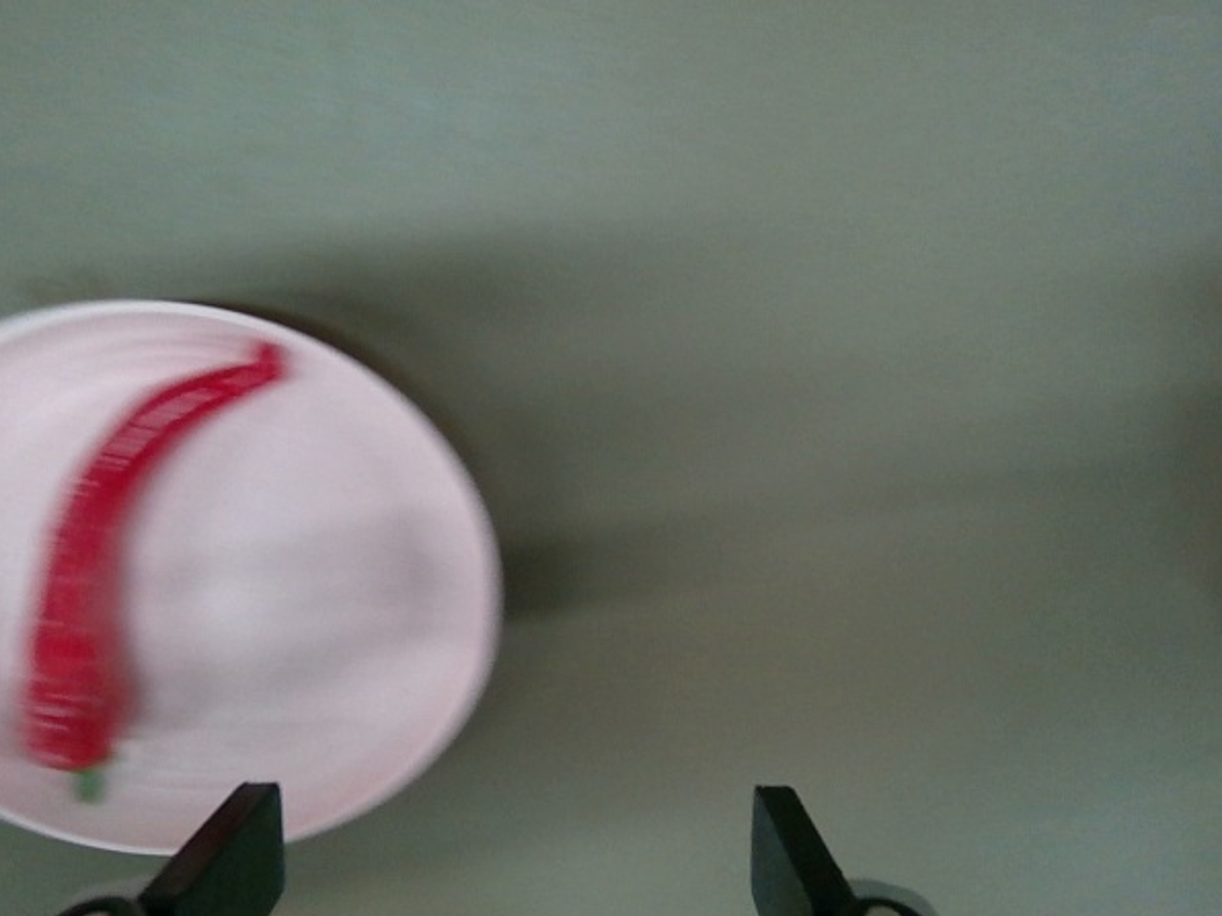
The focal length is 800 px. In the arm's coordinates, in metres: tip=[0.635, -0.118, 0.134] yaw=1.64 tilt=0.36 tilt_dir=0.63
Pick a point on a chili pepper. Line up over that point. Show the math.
Chili pepper: at (79, 672)
Spot straight below the gripper: (471, 555)
Gap right in the image ≈ -0.127 m
Gap up in the image ≈ -0.023 m
Image right, in the arm's axes = (cos(yaw), sin(yaw)) = (cos(1.64), sin(1.64)) = (-0.069, 0.998)
Image up, in the arm's axes = (-sin(yaw), cos(yaw)) = (-0.998, -0.069)
Move = gap right × image right + gap up × image up = -0.127 × (-0.069, 0.998) + (-0.023) × (-0.998, -0.069) = (0.032, -0.125) m
Target = tip + move = (0.635, -0.118) + (0.032, -0.125) = (0.667, -0.243) m
Length of the move = √(0.032² + (-0.125)²) = 0.129 m
Lined up to begin with (within 0.02 m)? 0.129 ≥ 0.02, so no
